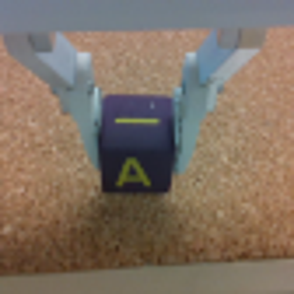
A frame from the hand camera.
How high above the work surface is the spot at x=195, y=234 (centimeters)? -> 0.0cm
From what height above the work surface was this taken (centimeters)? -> 17.0cm
